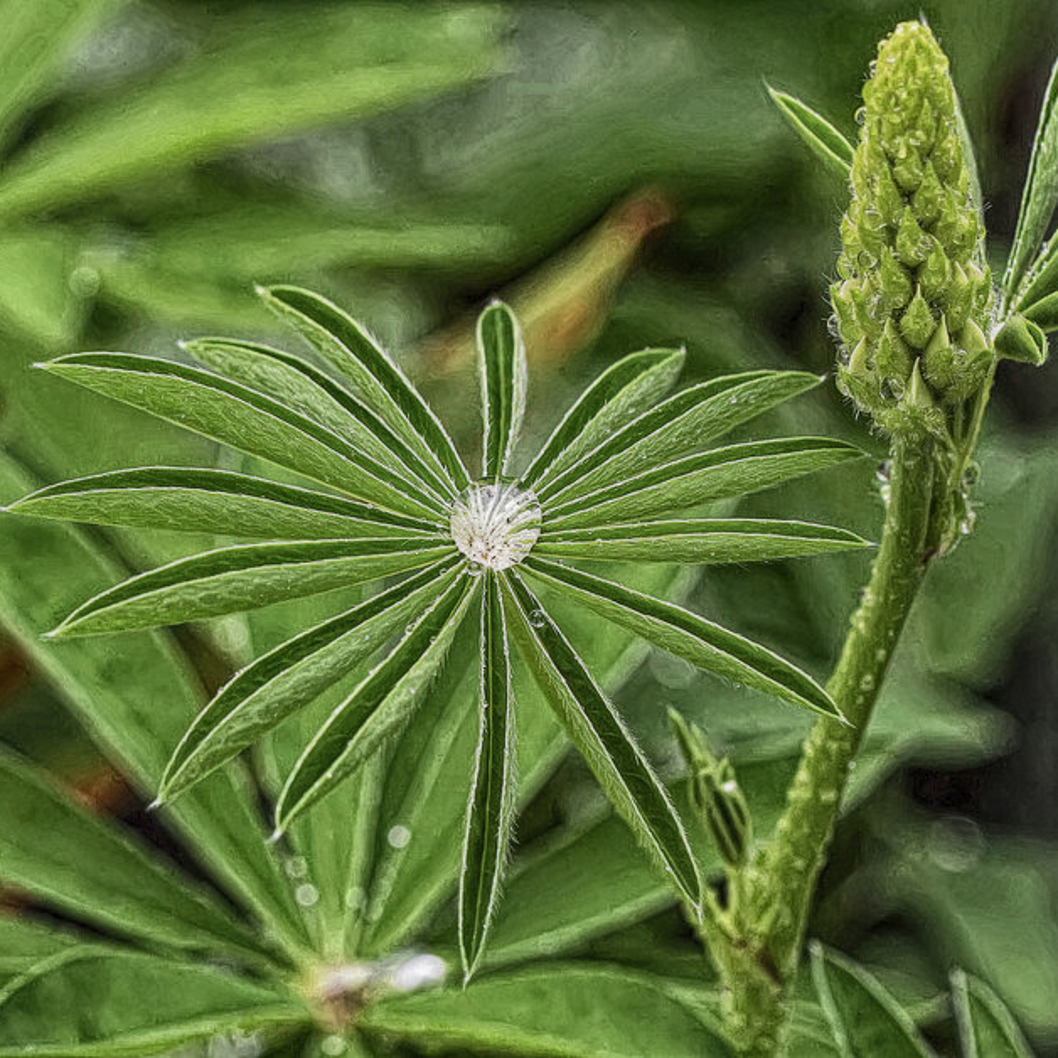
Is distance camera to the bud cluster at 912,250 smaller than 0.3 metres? yes
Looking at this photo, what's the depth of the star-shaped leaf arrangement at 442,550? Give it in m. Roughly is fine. about 0.25 metres
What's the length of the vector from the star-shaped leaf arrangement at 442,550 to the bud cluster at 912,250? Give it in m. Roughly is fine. about 0.06 metres
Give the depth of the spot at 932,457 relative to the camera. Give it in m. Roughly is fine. about 0.24 metres
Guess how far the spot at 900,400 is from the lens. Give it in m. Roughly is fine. about 0.24 metres
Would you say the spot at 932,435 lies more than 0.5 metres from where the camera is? no
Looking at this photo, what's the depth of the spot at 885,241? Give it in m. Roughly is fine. about 0.23 metres
